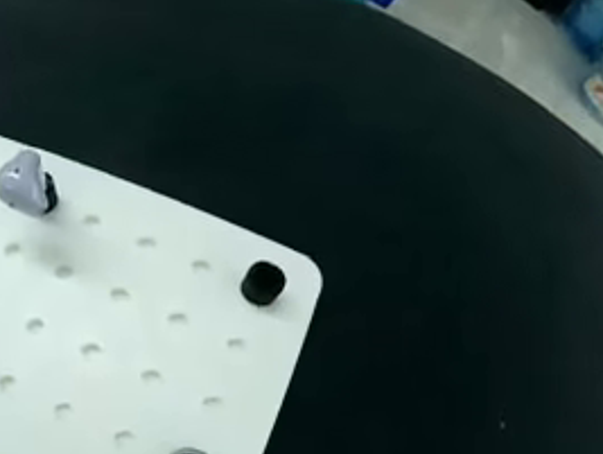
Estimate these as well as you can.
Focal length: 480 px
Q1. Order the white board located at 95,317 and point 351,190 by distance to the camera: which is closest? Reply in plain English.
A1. Of point 351,190 and the white board located at 95,317, the one nearer the lens is the white board located at 95,317.

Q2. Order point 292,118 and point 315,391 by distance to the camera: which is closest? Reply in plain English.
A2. Of point 315,391 and point 292,118, the one nearer the lens is point 315,391.

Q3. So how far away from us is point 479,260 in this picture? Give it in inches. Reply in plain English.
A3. From the viewpoint of this photo, point 479,260 is 8.0 inches away.

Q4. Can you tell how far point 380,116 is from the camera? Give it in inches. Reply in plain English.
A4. From the viewpoint of this photo, point 380,116 is 8.9 inches away.

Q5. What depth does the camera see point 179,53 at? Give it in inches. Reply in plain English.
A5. The range from the camera to point 179,53 is 8.2 inches.

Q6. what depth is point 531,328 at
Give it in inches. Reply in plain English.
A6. Relative to the camera, point 531,328 sits at a depth of 7.8 inches.

